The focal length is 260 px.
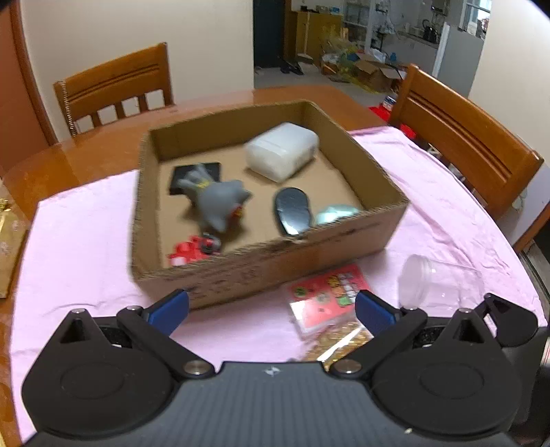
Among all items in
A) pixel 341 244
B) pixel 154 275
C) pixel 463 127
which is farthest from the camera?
pixel 463 127

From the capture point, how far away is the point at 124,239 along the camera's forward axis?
27.7 cm

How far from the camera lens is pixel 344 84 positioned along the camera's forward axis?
2685mm

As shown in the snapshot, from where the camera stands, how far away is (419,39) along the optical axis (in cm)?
291.4

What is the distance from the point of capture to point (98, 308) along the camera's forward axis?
22.0 cm

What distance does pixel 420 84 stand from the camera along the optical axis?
0.45 m

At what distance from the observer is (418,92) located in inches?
18.44

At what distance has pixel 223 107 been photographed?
1.643ft

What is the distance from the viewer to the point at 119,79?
1.909ft

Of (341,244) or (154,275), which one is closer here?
(154,275)

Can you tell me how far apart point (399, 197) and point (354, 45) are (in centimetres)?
388.0

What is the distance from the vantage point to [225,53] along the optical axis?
1.61m

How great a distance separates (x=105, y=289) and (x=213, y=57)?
77.62 inches

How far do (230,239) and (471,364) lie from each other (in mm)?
242

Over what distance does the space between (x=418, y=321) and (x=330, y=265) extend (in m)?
0.17

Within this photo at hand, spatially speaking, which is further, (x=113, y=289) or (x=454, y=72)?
(x=454, y=72)

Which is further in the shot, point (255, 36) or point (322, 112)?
point (255, 36)

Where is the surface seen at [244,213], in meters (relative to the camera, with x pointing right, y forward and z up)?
(-0.031, 0.289, 0.020)

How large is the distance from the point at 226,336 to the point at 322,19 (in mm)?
3922

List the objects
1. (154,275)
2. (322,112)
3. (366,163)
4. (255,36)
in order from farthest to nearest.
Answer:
(255,36), (322,112), (366,163), (154,275)

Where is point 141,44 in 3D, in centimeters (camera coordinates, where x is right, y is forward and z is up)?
(-93.8, 130.0, 133.8)

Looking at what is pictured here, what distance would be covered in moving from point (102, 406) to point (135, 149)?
462mm

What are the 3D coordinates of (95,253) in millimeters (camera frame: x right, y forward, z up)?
(-217, 262, -28)
